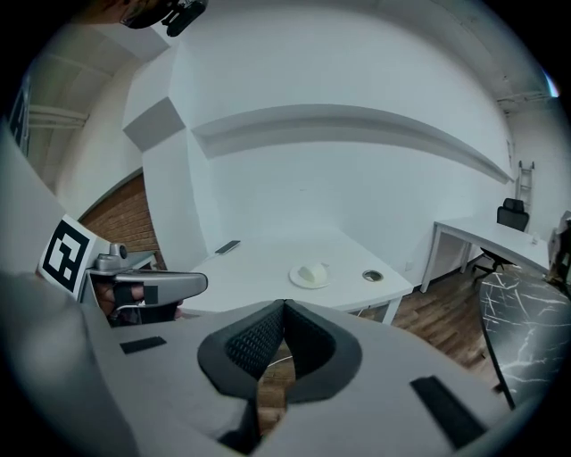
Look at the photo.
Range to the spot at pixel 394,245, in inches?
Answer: around 34.3 inches
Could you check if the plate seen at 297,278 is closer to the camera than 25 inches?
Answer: yes
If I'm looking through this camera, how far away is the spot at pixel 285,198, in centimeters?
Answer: around 79.3 centimeters
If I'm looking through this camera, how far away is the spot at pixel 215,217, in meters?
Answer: around 0.798 meters
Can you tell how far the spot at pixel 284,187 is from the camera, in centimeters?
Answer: around 77.6 centimeters
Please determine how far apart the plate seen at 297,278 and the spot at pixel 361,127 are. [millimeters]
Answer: around 945 millimeters
